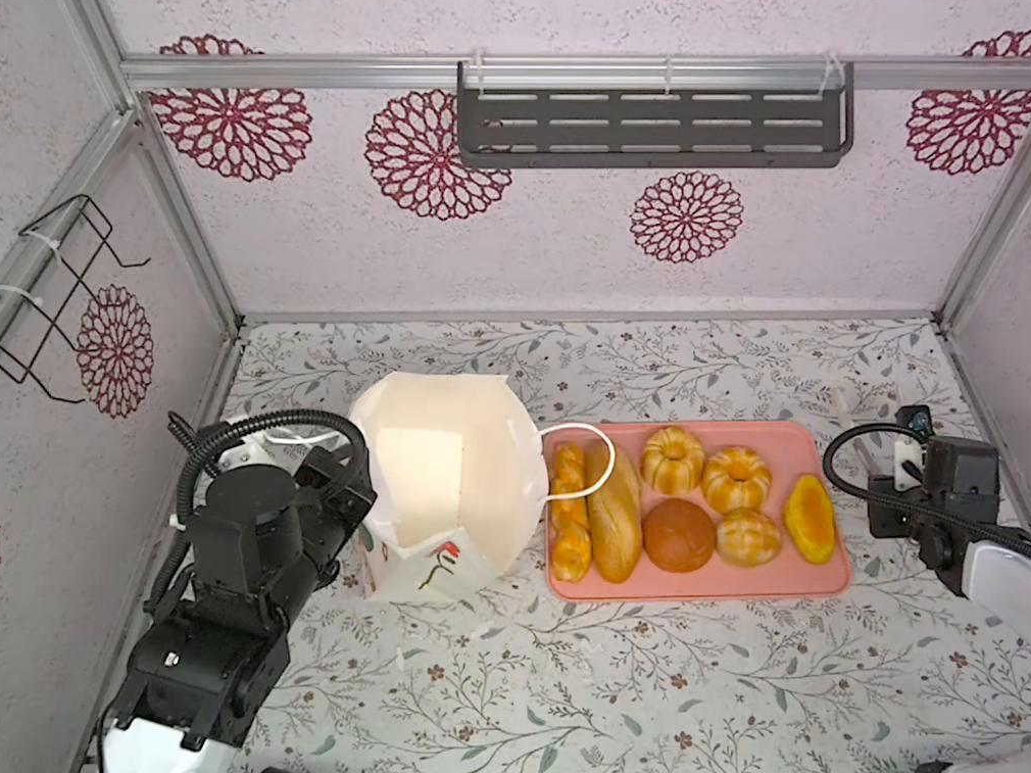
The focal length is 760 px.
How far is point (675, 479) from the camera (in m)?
1.007
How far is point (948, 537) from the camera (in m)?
0.683
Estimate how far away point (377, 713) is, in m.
0.853
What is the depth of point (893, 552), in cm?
97.7
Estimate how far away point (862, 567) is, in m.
0.964
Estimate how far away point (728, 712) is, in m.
0.856
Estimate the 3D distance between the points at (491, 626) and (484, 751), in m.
0.140
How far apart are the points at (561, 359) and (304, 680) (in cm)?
57.6
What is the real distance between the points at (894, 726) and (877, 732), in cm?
2.0
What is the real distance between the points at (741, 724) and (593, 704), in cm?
16.5
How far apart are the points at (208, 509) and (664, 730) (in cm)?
57.4
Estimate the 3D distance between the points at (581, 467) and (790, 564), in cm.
29.3
